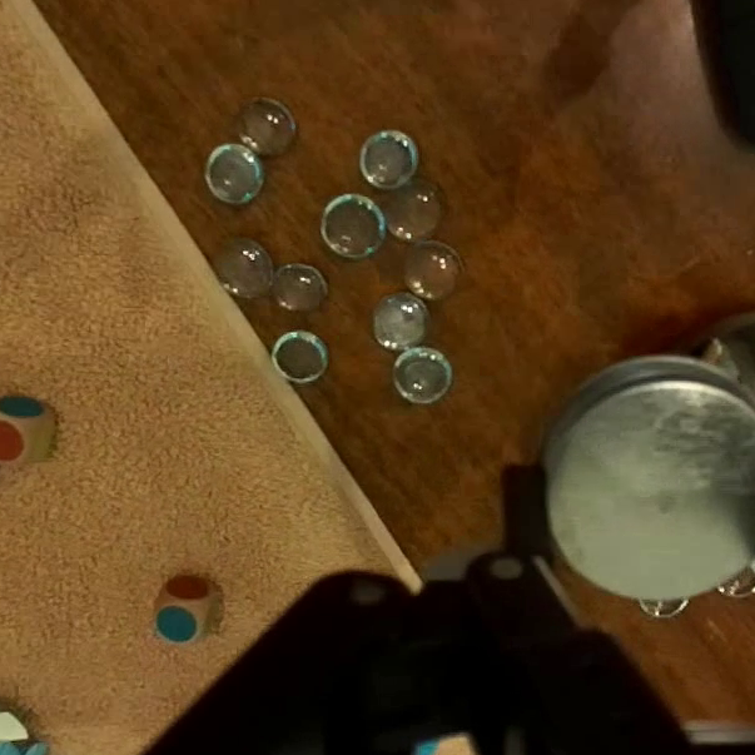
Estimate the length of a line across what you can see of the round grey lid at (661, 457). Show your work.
Real size ≈ 4.4 cm
Endpoints: (651, 357), (677, 597)
Size in the image = √((677 - 651)² + (597 - 357)²) = 241 px
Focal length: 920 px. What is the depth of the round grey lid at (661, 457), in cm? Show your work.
Depth = focal length · real size / size in the image = 920 · 4.4 / 241 = 16.8 cm
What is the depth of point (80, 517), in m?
0.35
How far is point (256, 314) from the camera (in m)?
0.32
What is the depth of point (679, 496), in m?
0.16
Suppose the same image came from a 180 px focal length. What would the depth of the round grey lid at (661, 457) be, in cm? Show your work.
Depth = focal length · real size / size in the image = 180 · 4.4 / 241 = 3.3 cm
